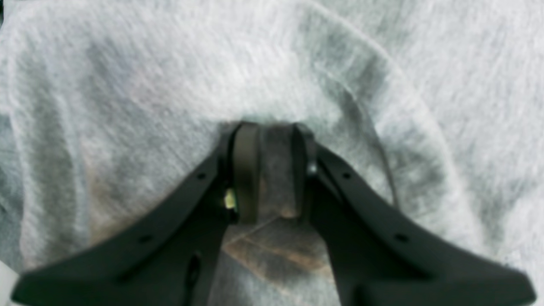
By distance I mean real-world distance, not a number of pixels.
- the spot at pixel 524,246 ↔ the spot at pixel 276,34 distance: 166 mm
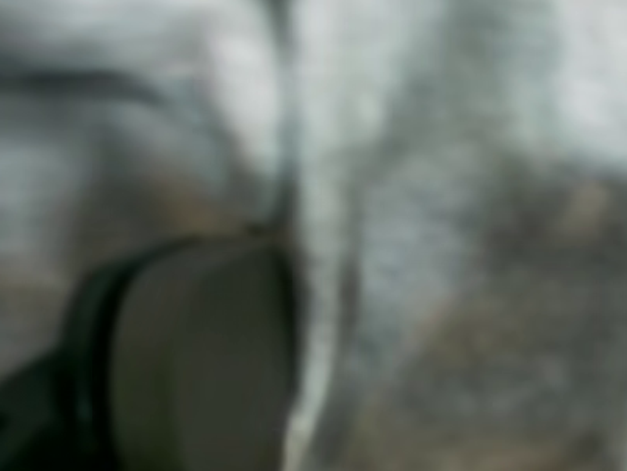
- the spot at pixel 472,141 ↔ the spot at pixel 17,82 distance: 59 mm
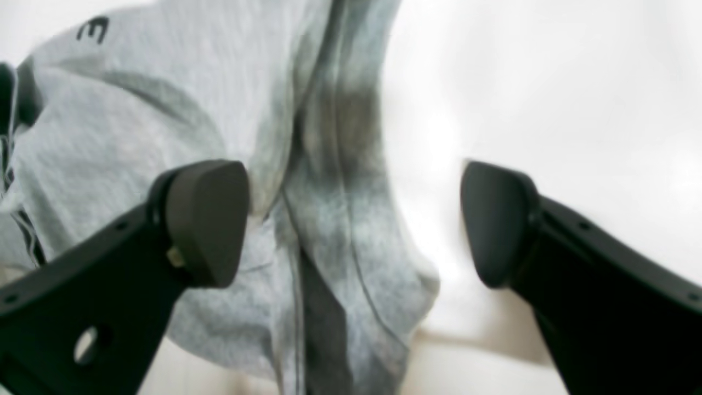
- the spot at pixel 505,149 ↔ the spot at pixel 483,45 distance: 42 mm
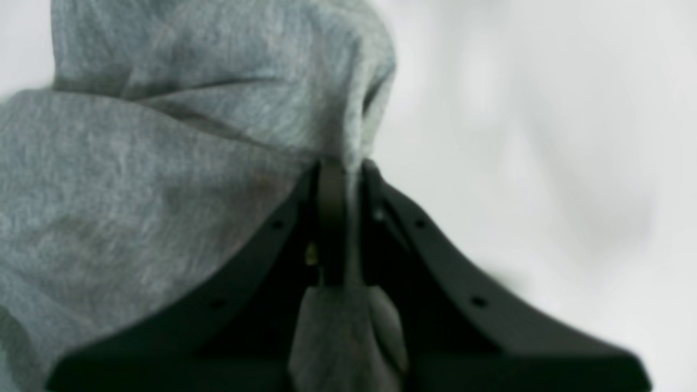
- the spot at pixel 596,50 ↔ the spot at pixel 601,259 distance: 105 mm
